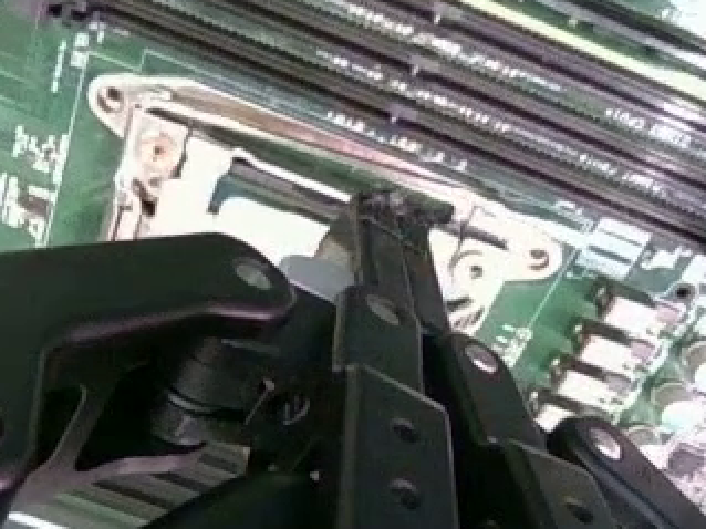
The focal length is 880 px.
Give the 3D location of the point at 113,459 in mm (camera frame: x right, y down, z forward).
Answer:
(-28, 23, 101)

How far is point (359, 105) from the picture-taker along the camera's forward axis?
171 mm

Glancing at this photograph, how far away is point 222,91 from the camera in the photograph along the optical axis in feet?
0.567

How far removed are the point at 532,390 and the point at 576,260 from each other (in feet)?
0.116

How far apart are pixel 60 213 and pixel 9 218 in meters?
0.012

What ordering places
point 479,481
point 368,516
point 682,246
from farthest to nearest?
point 682,246 → point 479,481 → point 368,516

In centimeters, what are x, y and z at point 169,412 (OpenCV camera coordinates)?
(-2.3, 1.9, 10.8)

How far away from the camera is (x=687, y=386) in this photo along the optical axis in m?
0.199

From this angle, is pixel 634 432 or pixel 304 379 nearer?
pixel 304 379

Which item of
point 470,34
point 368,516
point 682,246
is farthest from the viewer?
point 682,246

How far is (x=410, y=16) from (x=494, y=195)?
4.0 centimetres

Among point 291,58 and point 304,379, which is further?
point 291,58

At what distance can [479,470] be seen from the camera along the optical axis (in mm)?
103

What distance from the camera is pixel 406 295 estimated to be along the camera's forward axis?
139mm

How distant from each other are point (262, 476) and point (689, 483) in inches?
6.37

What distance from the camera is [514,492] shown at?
94 mm

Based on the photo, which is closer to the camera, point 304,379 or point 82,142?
point 304,379

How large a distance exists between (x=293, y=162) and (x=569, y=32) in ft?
0.189

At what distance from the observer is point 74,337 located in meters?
0.087

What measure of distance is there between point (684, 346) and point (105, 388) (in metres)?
0.141

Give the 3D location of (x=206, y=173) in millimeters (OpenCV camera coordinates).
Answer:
(-29, -18, 175)

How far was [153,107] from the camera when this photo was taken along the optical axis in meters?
0.172

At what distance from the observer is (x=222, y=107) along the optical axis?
0.571ft
